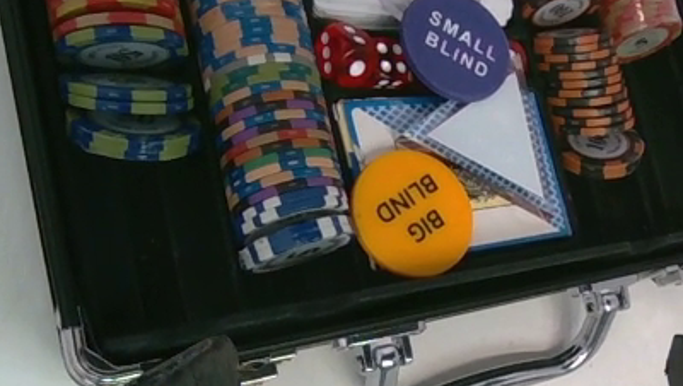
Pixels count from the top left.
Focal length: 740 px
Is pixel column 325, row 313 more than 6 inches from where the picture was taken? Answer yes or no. Yes
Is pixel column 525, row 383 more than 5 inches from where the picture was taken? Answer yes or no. Yes
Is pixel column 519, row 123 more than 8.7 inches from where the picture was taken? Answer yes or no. Yes
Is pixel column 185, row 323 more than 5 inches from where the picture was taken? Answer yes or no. Yes
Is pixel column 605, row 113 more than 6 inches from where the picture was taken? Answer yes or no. Yes
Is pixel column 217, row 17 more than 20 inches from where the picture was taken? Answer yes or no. No
